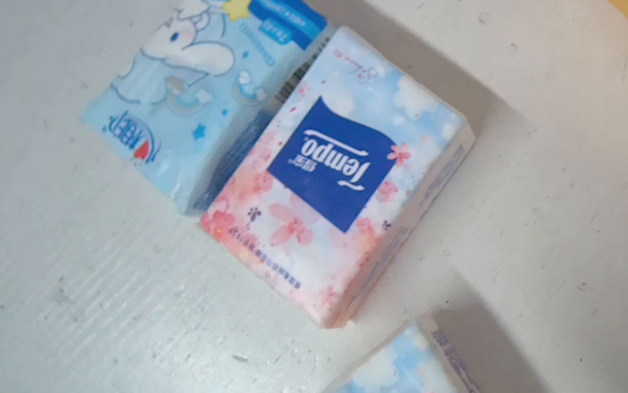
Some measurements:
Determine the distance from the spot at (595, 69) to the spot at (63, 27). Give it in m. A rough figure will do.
0.22 metres

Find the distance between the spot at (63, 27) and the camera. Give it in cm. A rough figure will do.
25 centimetres

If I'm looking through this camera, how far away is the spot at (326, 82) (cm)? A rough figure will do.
17 centimetres

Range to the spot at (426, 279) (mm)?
178 millimetres

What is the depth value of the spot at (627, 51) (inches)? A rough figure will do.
6 inches

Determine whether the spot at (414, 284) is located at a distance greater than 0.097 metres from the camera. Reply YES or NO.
YES

